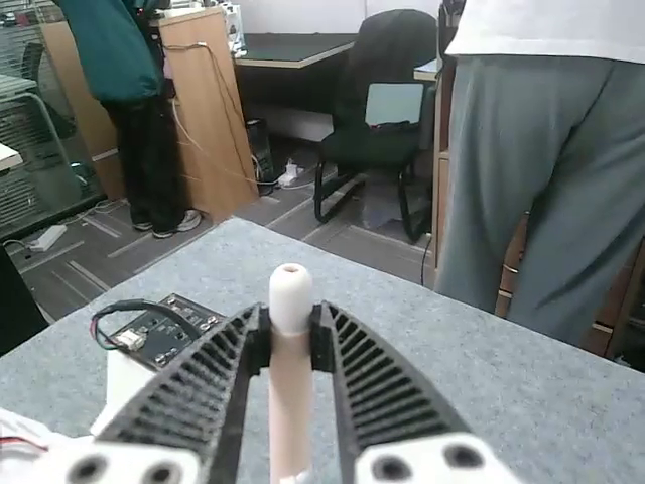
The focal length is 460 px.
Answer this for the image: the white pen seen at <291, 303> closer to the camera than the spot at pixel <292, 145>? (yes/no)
yes
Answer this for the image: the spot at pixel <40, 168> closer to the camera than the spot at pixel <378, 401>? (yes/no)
no
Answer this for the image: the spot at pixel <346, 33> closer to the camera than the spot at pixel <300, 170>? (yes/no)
yes
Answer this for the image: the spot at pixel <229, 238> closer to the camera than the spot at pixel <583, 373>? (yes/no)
no
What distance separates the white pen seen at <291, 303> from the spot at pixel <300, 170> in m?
Straight line: 2.4 metres.
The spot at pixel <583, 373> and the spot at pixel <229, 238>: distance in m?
It comes to 0.5 metres.
